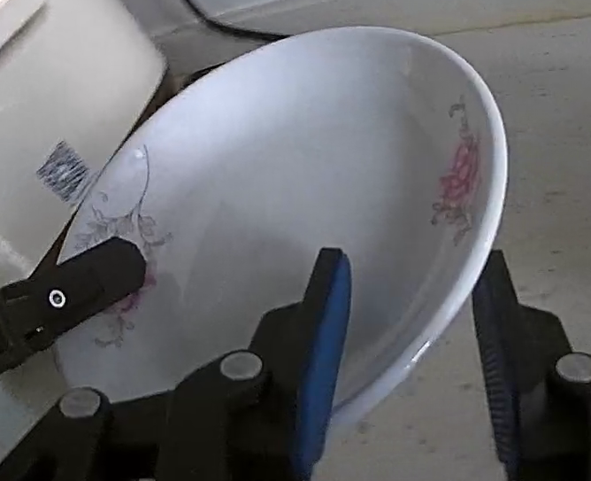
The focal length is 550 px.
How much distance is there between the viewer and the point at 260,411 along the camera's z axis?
0.264 ft

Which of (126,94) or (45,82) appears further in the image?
(126,94)

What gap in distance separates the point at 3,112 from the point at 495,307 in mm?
249

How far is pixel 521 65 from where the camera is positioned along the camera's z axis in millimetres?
228

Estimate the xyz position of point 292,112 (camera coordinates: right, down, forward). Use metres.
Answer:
(-0.001, -0.042, 0.180)

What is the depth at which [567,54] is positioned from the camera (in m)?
0.217

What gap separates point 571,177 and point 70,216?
0.243m

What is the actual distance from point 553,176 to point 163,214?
5.58 inches

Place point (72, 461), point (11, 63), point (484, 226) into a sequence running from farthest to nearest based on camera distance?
point (11, 63) → point (484, 226) → point (72, 461)

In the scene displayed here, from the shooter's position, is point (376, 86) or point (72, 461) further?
point (376, 86)

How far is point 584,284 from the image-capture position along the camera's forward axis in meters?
0.154

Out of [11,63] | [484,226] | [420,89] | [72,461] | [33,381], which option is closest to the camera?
[72,461]

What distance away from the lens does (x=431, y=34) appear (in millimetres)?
283

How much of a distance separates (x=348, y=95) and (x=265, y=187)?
0.040 metres

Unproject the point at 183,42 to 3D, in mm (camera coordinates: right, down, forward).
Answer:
(-92, -148, 401)

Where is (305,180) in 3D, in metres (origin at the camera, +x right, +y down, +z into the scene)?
(0.003, -0.018, 0.168)

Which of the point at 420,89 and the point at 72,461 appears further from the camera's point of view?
the point at 420,89

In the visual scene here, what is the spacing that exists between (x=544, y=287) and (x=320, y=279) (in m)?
0.091

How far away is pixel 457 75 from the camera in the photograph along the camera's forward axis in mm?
135

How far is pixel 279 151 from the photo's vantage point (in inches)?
7.04

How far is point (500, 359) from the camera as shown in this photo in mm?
83

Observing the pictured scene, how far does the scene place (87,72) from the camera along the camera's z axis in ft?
0.921

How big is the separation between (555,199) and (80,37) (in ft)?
0.840
